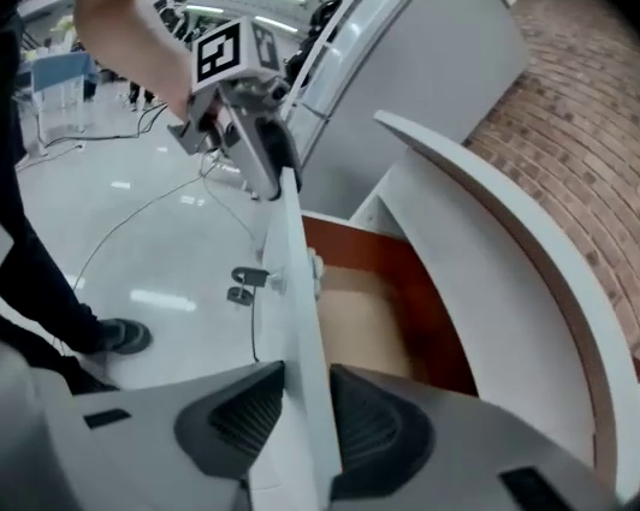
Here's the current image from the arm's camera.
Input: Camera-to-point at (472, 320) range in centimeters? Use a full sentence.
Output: The depth of the point at (472, 320) is 11.3 cm.
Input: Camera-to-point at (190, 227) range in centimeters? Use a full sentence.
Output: The depth of the point at (190, 227) is 80.9 cm.
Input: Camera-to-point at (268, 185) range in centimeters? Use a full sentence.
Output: The depth of the point at (268, 185) is 17.1 cm.
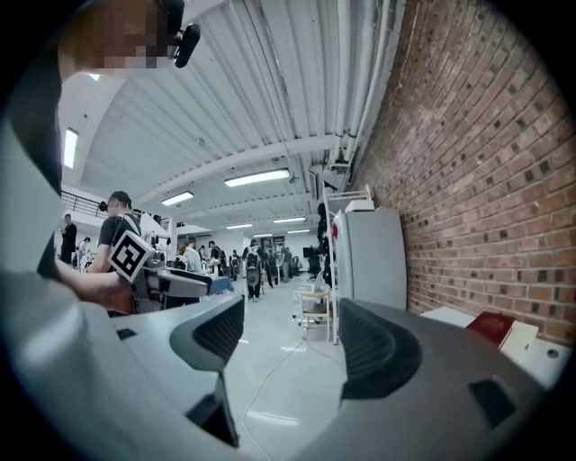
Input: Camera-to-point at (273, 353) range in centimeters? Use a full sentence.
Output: The depth of the point at (273, 353) is 128.1 cm.
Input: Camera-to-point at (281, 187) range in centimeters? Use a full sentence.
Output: The depth of the point at (281, 187) is 338.2 cm.
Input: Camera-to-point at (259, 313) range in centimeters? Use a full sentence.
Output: The depth of the point at (259, 313) is 247.2 cm.
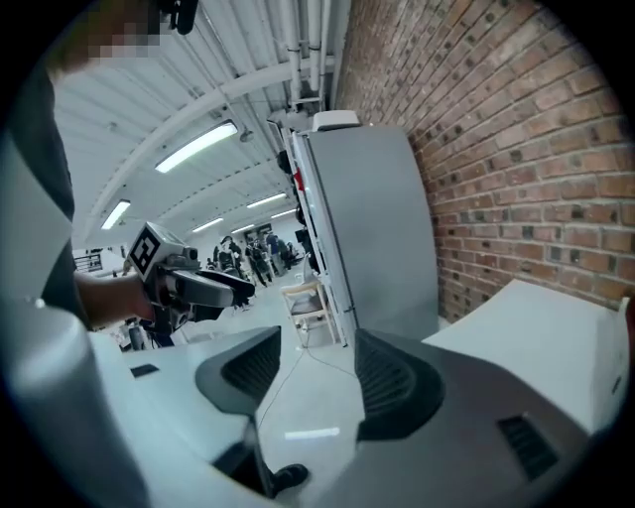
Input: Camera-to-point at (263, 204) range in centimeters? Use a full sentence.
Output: The depth of the point at (263, 204) is 330.7 cm.
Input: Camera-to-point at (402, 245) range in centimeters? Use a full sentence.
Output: The depth of the point at (402, 245) is 64.4 cm.
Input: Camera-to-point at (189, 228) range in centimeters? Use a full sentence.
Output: The depth of the point at (189, 228) is 313.5 cm.
